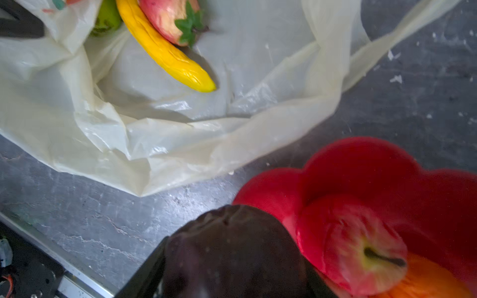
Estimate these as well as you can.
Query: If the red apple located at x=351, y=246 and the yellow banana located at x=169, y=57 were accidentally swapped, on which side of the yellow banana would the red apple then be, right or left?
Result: left
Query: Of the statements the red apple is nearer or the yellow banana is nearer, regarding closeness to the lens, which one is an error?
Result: the yellow banana is nearer
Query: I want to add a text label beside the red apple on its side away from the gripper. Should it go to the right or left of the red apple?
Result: right
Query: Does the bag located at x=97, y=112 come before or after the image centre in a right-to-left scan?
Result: after
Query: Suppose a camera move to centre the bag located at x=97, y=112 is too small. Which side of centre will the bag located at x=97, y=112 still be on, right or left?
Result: left
